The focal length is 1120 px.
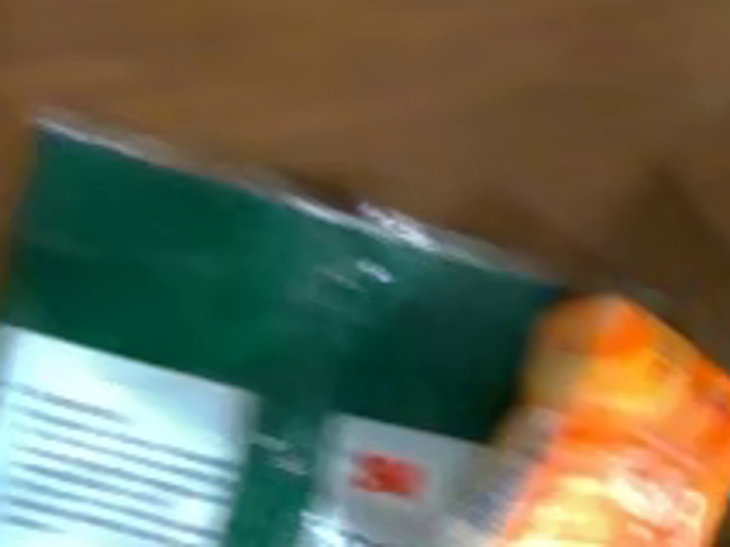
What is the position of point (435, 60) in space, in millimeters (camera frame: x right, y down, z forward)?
(16, -47, 246)

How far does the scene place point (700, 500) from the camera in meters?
0.23

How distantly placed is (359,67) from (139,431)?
0.09m

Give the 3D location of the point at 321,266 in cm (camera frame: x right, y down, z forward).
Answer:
(-0.8, -0.2, 24.2)

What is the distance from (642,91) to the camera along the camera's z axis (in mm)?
253

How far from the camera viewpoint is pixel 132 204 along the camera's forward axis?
238 millimetres

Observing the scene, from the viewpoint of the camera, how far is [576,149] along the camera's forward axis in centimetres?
25.3

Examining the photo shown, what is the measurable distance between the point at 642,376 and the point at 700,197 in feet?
0.18

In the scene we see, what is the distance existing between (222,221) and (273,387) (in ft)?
0.12

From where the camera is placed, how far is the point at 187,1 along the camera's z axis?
0.24 m

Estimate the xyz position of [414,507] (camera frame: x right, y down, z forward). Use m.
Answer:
(0.012, 0.050, 0.243)

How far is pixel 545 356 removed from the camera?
239 mm

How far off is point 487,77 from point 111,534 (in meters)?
0.12

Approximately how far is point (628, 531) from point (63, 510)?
11.5cm

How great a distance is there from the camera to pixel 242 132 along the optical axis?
0.795 ft

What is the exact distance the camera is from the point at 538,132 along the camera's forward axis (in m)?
0.25

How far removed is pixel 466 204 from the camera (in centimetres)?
25.0

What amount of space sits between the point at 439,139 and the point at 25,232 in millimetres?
88
